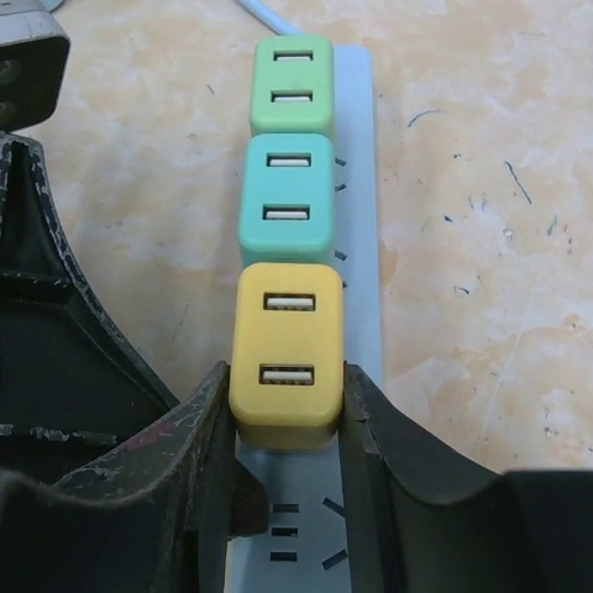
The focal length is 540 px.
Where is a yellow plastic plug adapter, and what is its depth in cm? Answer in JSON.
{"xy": [287, 352], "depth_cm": 12.4}
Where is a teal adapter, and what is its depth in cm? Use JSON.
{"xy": [287, 219], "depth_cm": 14.2}
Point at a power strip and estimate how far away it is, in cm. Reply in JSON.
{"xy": [290, 561], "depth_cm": 14.6}
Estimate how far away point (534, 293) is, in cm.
21.2
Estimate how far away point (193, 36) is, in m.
0.280
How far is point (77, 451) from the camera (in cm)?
12.2
